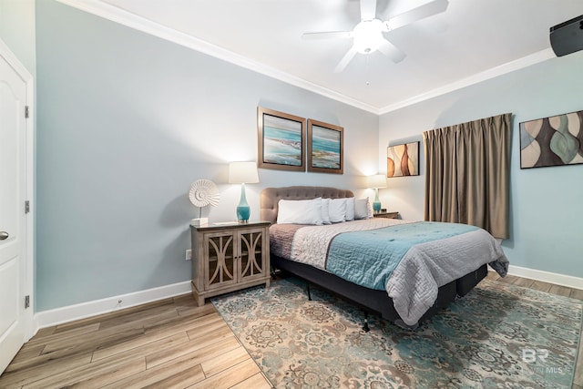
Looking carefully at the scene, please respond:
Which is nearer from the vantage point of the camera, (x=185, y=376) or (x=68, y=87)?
(x=185, y=376)

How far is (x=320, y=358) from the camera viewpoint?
1512 mm

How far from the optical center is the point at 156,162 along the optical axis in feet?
7.98

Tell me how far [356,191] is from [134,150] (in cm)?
367

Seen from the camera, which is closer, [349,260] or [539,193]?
[349,260]

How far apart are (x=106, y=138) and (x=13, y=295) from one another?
1384 millimetres

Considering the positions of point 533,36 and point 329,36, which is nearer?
point 329,36

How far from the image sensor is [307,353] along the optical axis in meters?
1.56

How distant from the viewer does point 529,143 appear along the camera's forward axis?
119 inches

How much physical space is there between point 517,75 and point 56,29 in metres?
5.25

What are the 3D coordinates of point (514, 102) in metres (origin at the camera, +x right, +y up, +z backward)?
(3.07, 1.27, -3.15)

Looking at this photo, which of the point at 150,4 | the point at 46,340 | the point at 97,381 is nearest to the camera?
the point at 97,381

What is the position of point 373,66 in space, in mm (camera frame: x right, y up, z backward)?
(1147, 1787, -3176)

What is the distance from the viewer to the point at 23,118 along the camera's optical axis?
5.50 feet

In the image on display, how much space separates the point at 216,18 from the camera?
2.34m

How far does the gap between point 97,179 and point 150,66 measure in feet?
4.23

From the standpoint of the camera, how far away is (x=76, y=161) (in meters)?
2.06

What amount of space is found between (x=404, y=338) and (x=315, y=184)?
2549 mm

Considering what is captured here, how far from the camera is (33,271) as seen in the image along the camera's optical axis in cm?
181

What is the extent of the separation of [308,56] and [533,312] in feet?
11.9

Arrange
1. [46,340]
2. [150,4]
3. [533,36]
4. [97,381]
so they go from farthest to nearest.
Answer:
[533,36], [150,4], [46,340], [97,381]

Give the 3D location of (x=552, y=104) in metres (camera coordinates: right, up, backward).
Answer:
(3.27, 1.13, -2.86)

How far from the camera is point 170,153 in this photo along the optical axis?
2.52 m
